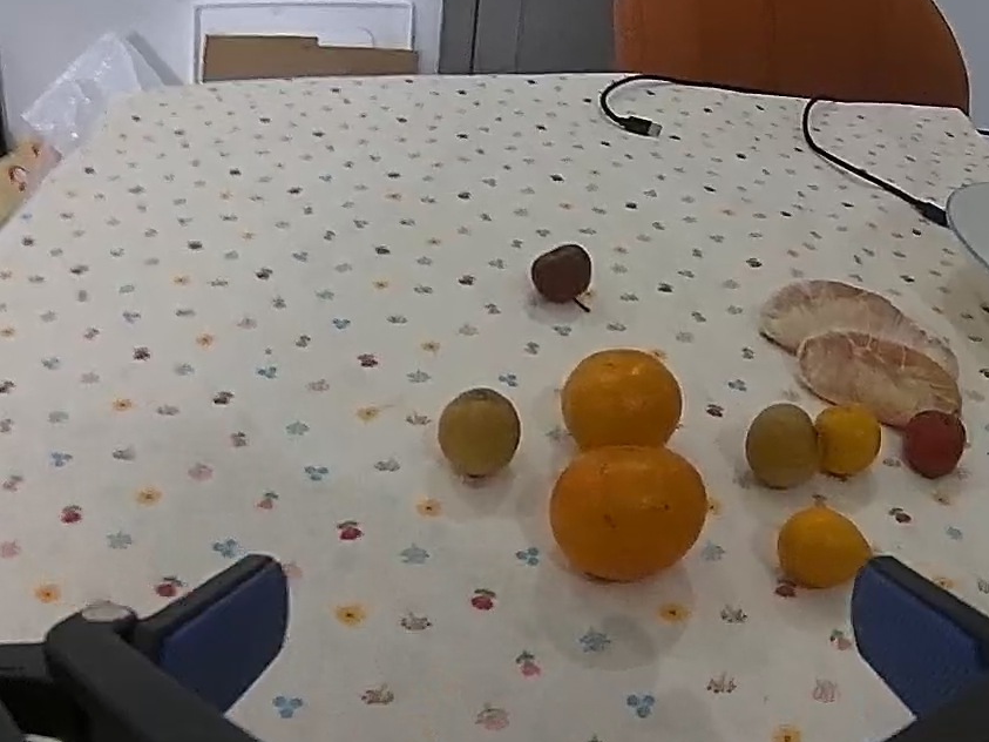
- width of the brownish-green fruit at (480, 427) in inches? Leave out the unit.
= 1
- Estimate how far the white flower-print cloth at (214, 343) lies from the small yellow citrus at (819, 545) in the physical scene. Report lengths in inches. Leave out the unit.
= 9
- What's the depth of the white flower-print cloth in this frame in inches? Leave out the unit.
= 12
